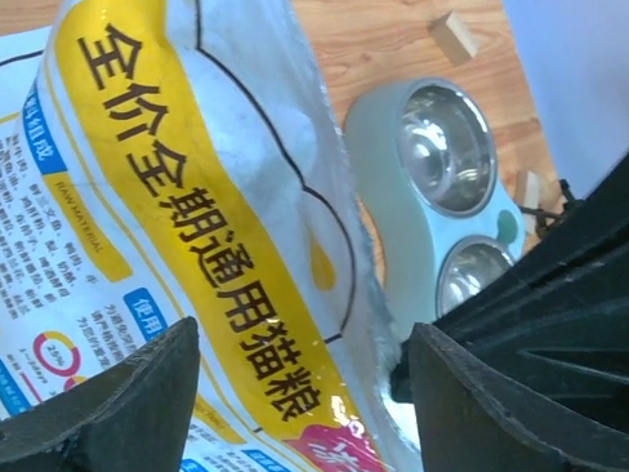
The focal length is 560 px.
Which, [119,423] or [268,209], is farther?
[268,209]

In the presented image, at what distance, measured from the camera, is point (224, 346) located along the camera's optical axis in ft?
0.530

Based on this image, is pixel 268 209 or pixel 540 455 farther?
pixel 268 209

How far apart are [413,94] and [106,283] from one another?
0.411m

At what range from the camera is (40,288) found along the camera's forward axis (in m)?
0.166

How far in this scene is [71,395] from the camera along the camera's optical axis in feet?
0.305

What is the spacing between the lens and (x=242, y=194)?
0.149m

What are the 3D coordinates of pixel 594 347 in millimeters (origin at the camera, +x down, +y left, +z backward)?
(31, -79, -155)

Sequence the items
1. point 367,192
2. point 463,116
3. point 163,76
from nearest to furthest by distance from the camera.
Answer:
1. point 163,76
2. point 367,192
3. point 463,116

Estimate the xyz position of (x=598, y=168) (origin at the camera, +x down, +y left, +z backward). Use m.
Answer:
(-0.087, -0.367, -0.727)

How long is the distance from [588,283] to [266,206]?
0.086 m

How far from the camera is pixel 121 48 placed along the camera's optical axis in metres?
0.145

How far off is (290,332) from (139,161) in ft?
0.206

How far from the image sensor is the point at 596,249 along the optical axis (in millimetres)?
148

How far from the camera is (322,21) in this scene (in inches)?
20.68

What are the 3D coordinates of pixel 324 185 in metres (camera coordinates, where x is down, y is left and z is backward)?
(-0.014, -0.002, -0.152)

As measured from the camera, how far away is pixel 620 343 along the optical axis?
155 mm

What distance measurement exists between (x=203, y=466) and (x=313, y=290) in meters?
0.101

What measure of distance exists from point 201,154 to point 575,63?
0.702 meters

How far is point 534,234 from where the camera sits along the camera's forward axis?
2.172 ft

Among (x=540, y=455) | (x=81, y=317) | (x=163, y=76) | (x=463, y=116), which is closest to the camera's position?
(x=540, y=455)

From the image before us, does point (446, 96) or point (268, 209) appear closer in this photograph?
point (268, 209)
